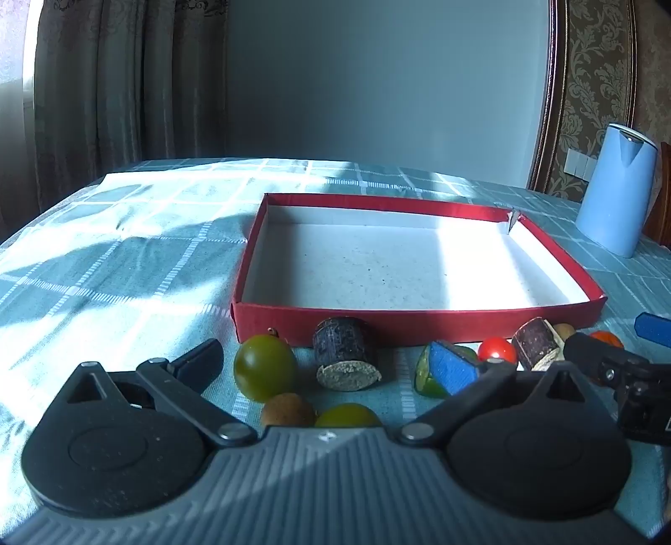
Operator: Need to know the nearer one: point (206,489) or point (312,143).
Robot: point (206,489)
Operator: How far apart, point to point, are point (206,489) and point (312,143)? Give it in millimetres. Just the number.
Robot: 1216
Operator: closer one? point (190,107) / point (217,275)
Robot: point (217,275)
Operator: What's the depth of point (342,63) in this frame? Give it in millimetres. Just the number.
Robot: 963
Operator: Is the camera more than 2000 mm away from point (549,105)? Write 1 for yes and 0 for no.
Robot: 0
